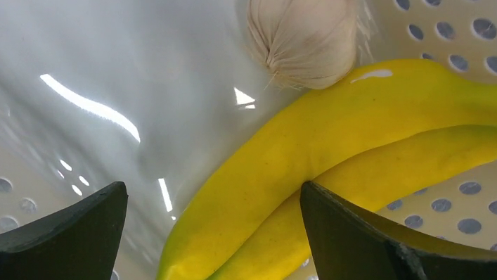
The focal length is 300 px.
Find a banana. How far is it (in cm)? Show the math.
Position in the image: (398, 98)
Edges: (173, 227), (471, 81)
Apparent size = √((471 - 173)² + (227 - 81)²) = 332 px
True size ≈ 14.3 cm
Depth = focal length × true size / apparent size = 300 × 14.3 / 332 = 12.9 cm
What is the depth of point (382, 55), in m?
0.146
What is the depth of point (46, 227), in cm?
8.8
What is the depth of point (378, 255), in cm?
7.8
